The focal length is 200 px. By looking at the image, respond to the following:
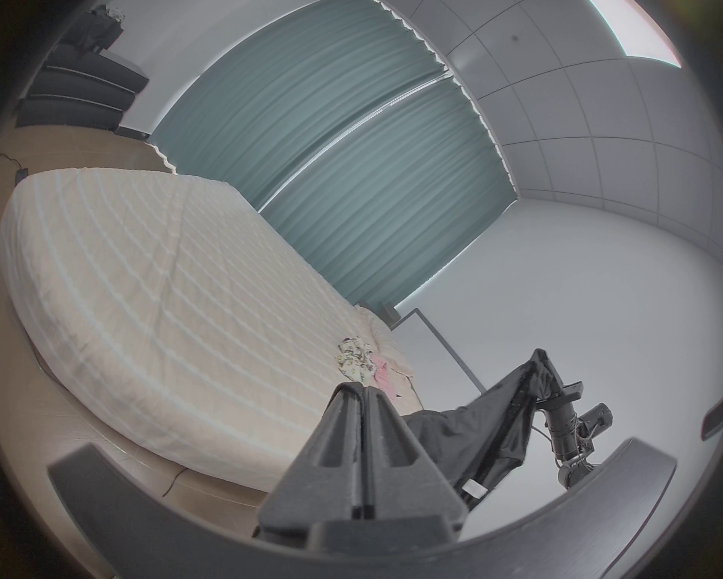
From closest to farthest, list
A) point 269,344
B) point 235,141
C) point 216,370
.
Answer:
1. point 216,370
2. point 269,344
3. point 235,141

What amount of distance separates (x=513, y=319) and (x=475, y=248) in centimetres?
111.3

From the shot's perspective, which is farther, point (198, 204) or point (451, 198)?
point (451, 198)

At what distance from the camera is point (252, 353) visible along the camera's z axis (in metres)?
0.479

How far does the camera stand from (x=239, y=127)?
128.9 centimetres

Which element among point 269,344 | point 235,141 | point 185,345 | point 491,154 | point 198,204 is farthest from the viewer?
point 491,154

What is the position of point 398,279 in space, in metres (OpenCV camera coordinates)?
(0.436, -0.121, 2.249)

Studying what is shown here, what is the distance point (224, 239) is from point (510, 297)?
1954 millimetres

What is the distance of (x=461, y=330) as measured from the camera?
1.514 metres

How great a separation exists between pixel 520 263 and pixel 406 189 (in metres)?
1.328

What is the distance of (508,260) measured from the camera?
5.338 ft

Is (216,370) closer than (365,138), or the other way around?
(216,370)

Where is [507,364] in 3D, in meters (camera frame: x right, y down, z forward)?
(0.968, 0.495, 1.057)

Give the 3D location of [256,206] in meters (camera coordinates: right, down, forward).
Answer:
(-0.973, -0.778, 1.607)

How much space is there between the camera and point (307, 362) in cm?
66.6

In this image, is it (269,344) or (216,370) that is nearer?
(216,370)

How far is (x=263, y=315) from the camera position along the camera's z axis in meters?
0.642

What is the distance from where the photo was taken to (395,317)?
216.1cm

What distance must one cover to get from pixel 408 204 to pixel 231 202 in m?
1.602

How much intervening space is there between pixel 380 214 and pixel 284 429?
6.221ft

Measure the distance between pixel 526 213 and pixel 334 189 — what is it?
2.243 meters

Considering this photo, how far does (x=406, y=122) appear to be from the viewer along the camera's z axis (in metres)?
1.537

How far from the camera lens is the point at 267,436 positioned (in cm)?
33.4
